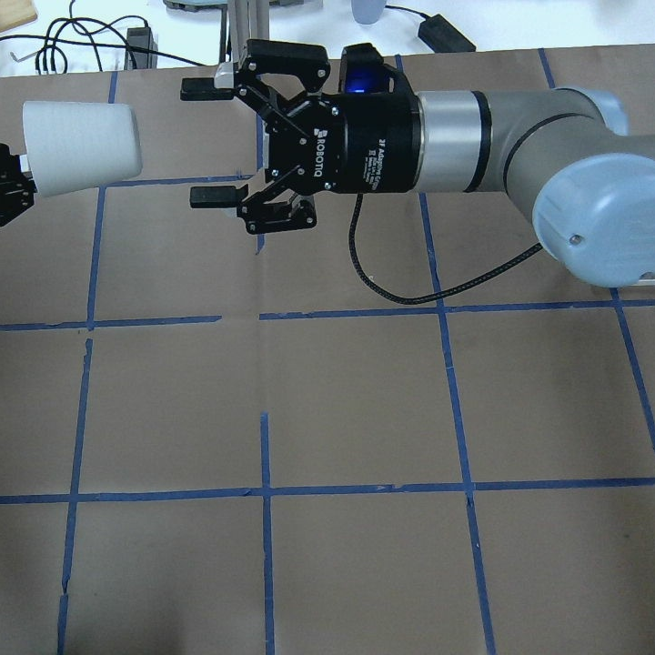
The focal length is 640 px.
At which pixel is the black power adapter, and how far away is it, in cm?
(442, 36), 115.3 cm
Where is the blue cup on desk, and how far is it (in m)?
(366, 12), 1.187 m
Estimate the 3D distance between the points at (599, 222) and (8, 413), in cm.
72.9
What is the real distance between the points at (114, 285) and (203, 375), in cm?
19.2
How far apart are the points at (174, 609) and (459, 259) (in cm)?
59.7
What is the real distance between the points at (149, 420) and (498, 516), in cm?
44.6
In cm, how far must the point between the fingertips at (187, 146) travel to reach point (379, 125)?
14.6
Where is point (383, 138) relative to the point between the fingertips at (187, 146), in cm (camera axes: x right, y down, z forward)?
14.3, 0.5, -3.7
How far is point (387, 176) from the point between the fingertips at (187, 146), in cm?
15.4
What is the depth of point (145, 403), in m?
0.84
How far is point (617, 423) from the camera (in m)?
0.80
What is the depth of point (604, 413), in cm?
80.3
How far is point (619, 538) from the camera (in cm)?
74.4
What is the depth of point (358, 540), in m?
0.76
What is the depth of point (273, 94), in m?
0.47
